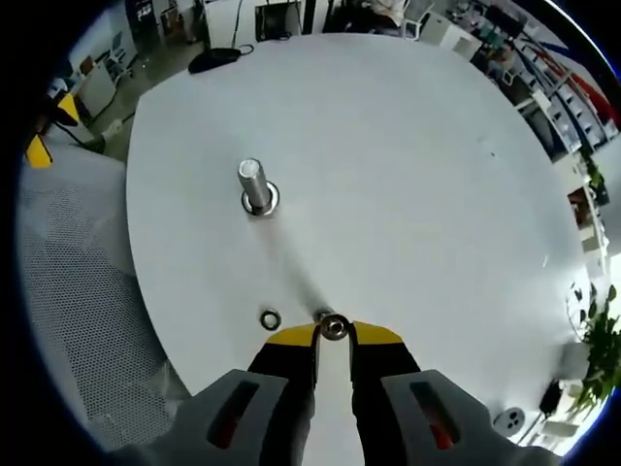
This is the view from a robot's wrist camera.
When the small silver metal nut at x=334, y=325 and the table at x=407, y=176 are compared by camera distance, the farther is the table.
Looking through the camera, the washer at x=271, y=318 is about 17.3 cm away.
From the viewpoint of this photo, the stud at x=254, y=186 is 14.8 cm away.
